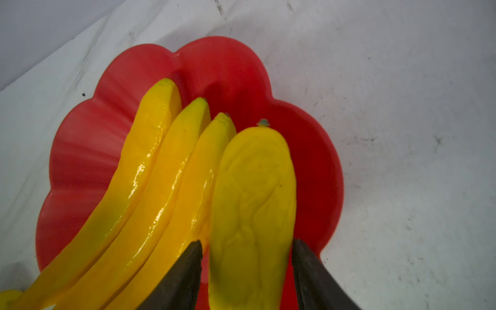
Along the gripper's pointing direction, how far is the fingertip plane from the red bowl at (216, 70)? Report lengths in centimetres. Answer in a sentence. It's 8.3 centimeters.
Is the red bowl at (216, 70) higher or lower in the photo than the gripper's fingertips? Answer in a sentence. The red bowl at (216, 70) is higher in the photo.
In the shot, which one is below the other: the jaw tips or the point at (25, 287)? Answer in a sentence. In the shot, the point at (25, 287) is below the jaw tips.
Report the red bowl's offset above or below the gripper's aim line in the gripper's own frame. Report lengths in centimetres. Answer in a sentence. Jog 7.8 centimeters up.
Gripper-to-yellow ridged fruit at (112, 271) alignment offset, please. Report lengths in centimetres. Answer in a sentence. It needs 9.0 centimeters to the left and 3.8 centimeters down.
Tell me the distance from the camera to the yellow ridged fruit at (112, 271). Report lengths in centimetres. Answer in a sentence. The yellow ridged fruit at (112, 271) sits about 12.0 centimeters away.
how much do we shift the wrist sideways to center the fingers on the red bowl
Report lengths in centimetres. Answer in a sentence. I'd say 2.0 centimeters to the left.
